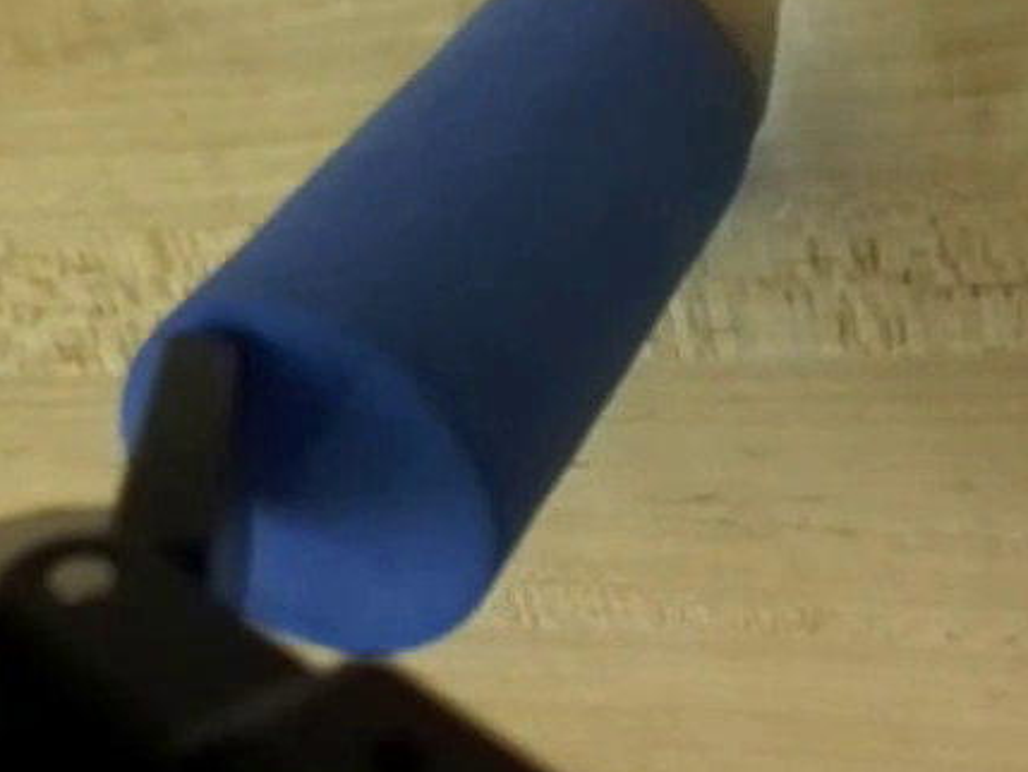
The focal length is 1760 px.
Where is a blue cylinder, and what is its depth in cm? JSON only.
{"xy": [516, 226], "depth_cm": 16.1}
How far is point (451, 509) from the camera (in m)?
0.15
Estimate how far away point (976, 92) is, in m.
0.19
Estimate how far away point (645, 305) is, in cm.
17.6
